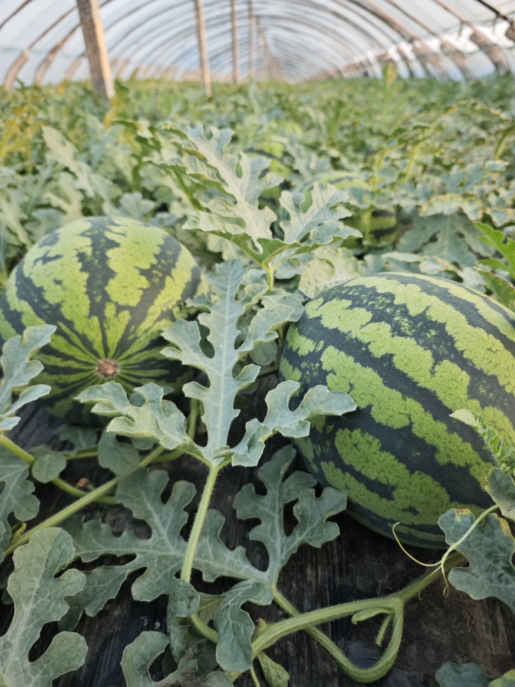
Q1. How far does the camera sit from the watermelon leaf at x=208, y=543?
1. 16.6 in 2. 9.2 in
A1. 1

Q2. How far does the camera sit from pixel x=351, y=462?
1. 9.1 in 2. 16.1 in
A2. 2

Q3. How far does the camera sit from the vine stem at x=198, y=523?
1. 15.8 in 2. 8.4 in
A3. 1

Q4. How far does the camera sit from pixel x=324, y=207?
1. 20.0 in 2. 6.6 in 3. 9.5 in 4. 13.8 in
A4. 1

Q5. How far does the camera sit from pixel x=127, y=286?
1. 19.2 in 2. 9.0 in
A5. 1

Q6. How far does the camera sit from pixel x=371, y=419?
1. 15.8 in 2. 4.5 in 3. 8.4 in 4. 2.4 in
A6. 1

